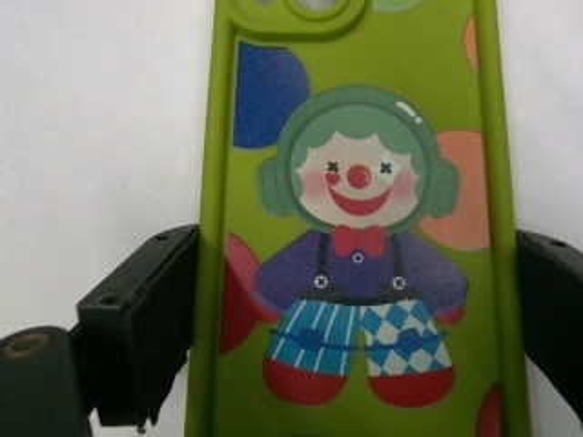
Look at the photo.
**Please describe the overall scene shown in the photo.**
A green phone case decorated with a smiling cartoon clown and colored circles is positioned between two black gripper fingers. The clown wears a purple top, a red bow tie and blue-and-white patterned trousers. The background is a plain, whitish surface.

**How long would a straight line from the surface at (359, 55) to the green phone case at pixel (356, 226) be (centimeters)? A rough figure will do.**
4 centimetres

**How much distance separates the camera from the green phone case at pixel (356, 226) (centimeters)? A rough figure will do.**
8 centimetres

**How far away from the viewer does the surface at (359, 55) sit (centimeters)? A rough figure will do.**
9 centimetres

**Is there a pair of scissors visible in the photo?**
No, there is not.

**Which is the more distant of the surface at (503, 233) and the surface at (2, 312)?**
the surface at (2, 312)

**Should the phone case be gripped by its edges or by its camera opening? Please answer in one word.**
Edges

